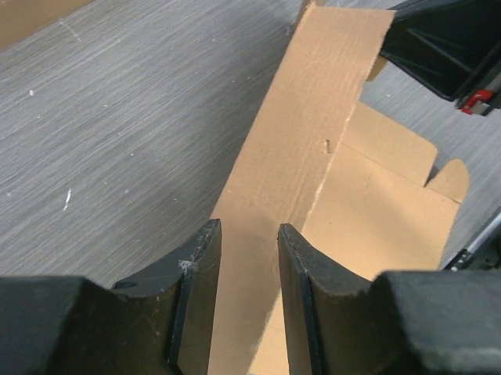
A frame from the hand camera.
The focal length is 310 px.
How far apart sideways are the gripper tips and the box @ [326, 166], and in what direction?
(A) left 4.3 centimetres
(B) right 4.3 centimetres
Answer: B
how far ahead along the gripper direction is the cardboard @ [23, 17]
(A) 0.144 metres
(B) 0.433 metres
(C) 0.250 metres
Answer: C
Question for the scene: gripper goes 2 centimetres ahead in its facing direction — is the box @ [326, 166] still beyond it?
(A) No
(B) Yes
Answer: B
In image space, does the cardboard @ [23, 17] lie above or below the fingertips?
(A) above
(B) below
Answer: A
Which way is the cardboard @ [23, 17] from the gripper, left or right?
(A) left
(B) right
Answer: A
